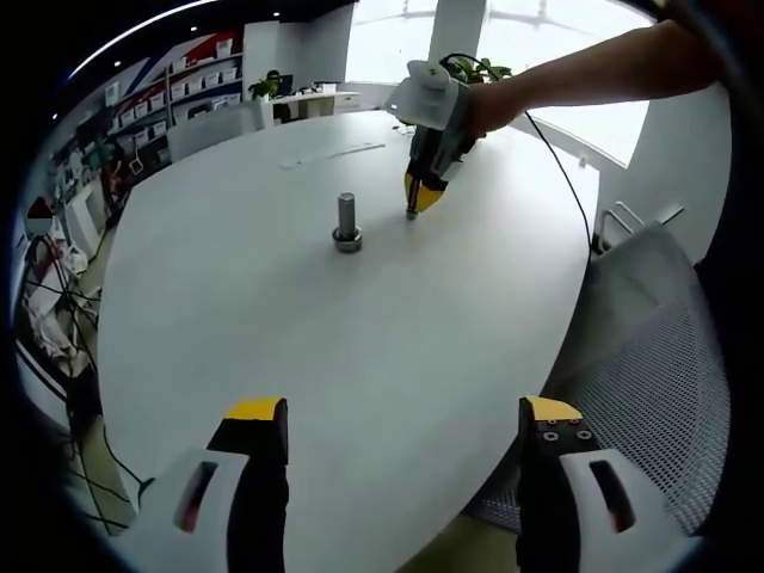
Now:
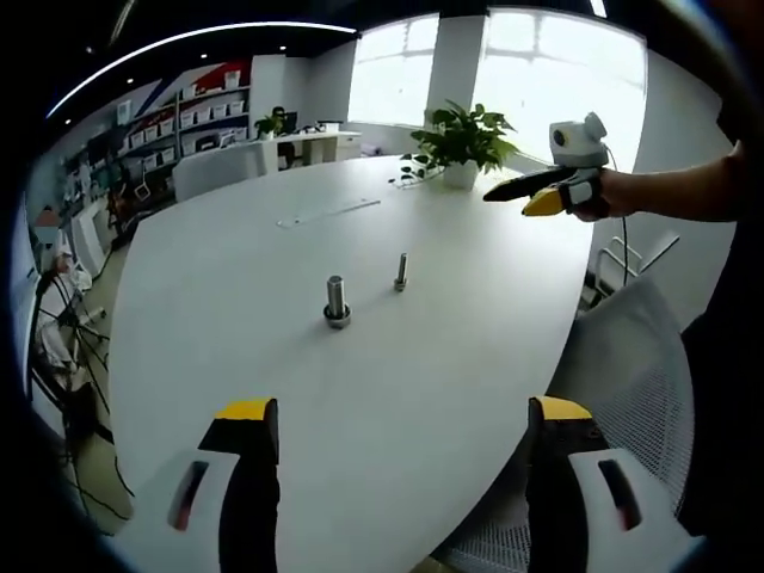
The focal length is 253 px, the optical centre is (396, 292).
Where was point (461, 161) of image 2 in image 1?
hidden
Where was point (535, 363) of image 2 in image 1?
[555, 296]
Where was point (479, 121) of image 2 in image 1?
[485, 75]
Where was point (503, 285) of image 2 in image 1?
[516, 222]
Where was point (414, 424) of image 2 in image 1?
[437, 350]
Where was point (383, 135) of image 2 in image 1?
[383, 94]
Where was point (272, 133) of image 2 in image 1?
[267, 95]
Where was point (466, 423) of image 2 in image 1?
[492, 350]
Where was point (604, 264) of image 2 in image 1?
[608, 226]
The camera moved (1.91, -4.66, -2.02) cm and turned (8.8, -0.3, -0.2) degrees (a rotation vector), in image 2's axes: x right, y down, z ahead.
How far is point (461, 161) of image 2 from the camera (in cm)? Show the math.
Match in image 1: hidden, so can't triangulate
Depth ~ 82.4 cm
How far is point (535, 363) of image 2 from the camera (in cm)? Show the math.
Match in image 1: (555, 296)
Lens distortion: too large to triangulate
Depth ~ 29.3 cm
